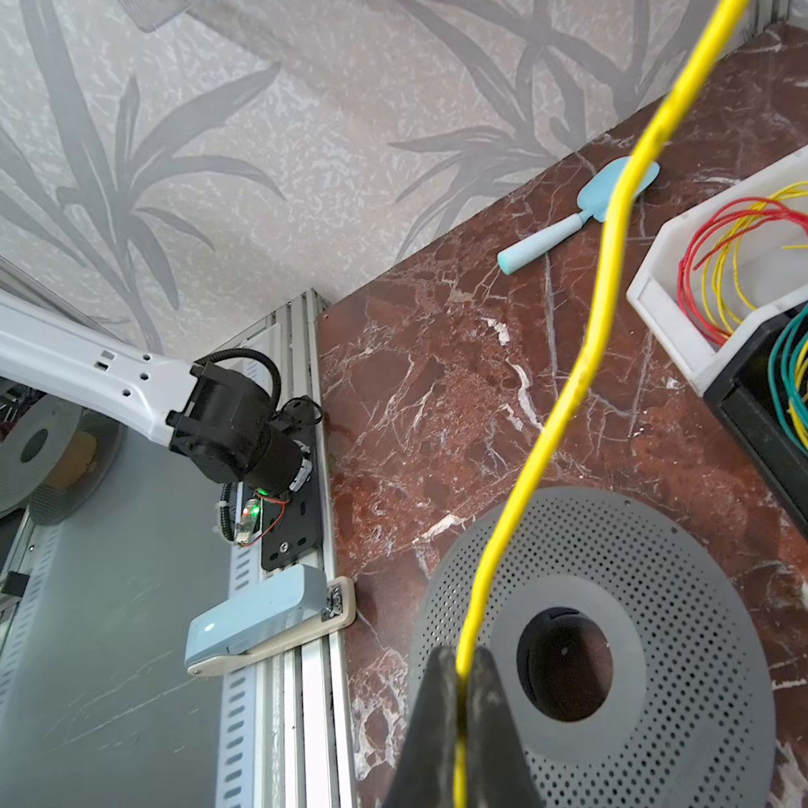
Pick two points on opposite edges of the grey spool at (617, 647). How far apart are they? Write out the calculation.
Real size ≈ 14.3 cm
Endpoints: (489, 647), (761, 647)
Size in the image = 761 - 489 = 272 px
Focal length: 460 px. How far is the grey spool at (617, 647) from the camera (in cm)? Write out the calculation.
Distance = focal length × real size / size in the image = 460 × 14.3 / 272 = 24.2 cm
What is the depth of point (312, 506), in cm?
48.0
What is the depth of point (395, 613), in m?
0.390
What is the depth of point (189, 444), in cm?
40.0
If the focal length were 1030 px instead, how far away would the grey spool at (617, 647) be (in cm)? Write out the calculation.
Distance = focal length × real size / size in the image = 1030 × 14.3 / 272 = 54.2 cm
